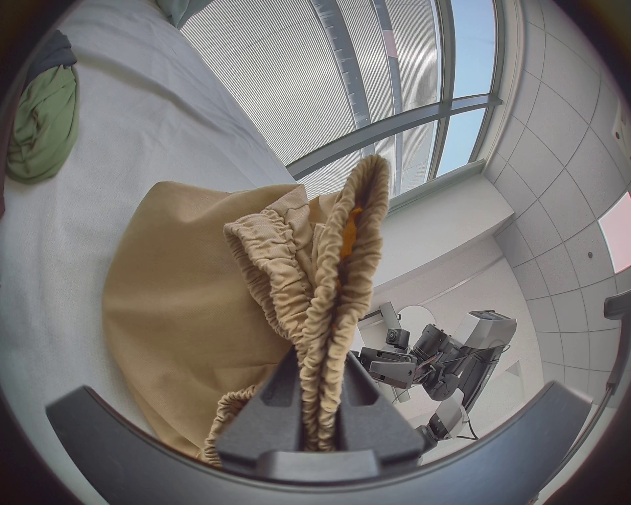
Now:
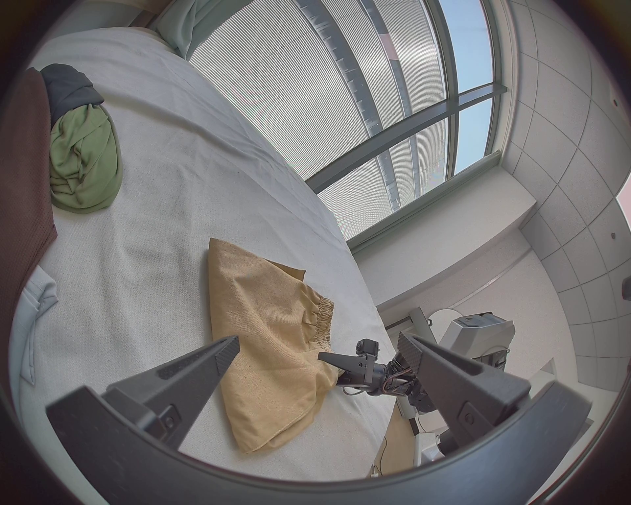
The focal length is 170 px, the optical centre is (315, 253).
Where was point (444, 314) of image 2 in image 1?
[414, 310]
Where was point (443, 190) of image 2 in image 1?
[422, 191]
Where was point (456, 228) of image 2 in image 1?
[431, 229]
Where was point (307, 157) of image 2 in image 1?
[290, 142]
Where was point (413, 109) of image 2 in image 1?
[404, 109]
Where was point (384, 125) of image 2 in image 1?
[372, 120]
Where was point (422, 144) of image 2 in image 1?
[408, 143]
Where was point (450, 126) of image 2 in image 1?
[439, 129]
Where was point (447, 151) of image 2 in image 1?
[432, 154]
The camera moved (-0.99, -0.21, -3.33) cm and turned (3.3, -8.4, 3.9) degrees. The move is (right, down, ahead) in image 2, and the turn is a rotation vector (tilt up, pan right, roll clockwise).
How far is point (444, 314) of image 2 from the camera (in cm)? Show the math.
Match in image 1: (414, 310)
Lens distortion: too large to triangulate
Depth: about 201.1 cm
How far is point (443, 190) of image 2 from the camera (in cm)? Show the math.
Match in image 1: (422, 191)
Lens distortion: too large to triangulate
Depth: about 171.5 cm
